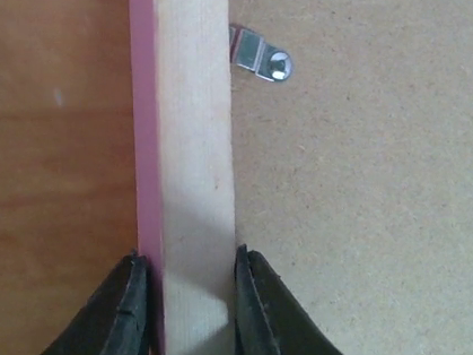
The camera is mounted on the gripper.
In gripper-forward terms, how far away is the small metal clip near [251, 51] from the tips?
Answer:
2.8cm
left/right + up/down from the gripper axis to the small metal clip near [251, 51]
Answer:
right: 1.4cm, up: 4.3cm
